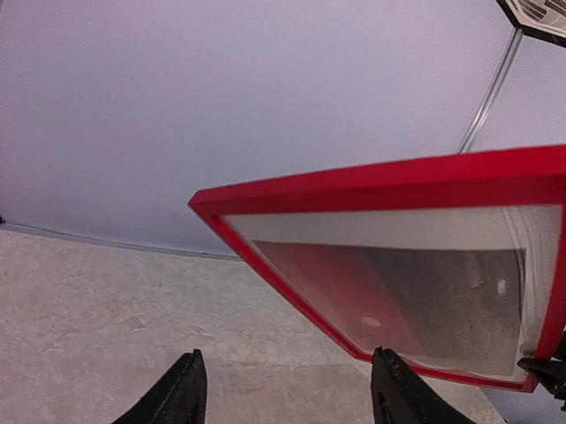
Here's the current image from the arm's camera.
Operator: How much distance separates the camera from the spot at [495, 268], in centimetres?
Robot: Roughly 17.5 cm.
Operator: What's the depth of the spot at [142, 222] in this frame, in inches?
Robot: The depth is 23.9 in.
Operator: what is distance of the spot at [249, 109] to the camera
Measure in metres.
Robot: 0.570 m or so.
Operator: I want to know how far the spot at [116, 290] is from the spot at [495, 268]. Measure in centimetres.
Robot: ~54.7 cm
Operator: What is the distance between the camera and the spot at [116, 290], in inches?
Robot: I'd say 19.2 in.
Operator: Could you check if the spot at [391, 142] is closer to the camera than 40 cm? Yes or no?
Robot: No.
